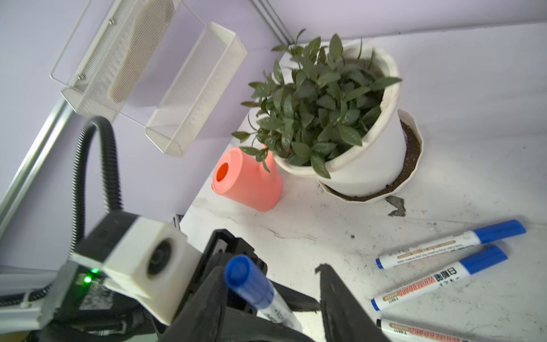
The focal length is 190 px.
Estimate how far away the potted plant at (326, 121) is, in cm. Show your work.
True size ≈ 14.5 cm
Edges: (308, 177), (351, 46)
Size in the image = √((351 - 308)² + (177 - 46)²) = 138 px
Depth = focal length · true size / size in the image = 190 · 14.5 / 138 = 20.0 cm
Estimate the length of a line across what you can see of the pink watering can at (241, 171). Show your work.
True size ≈ 14.2 cm
Edges: (218, 162), (281, 188)
Size in the image = √((281 - 218)² + (188 - 162)²) = 68 px
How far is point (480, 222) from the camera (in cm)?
20.8
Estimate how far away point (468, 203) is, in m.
0.219
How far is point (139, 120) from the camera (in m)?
0.553
